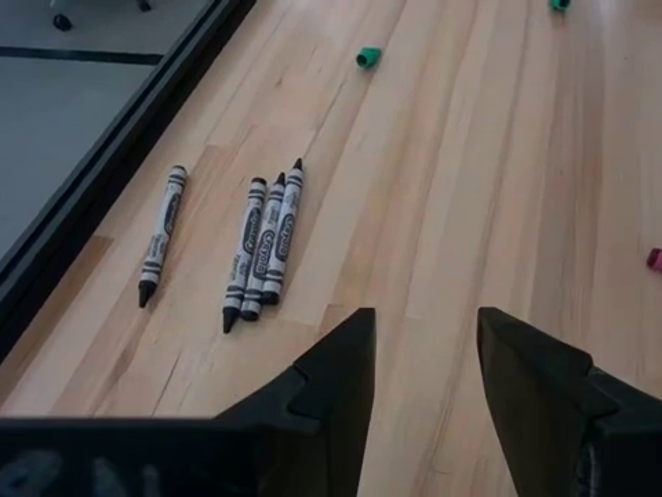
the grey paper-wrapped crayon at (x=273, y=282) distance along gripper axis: 0.101 m
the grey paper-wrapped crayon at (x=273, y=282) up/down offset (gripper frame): Down 0.032 m
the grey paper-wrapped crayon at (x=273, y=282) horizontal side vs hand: Left
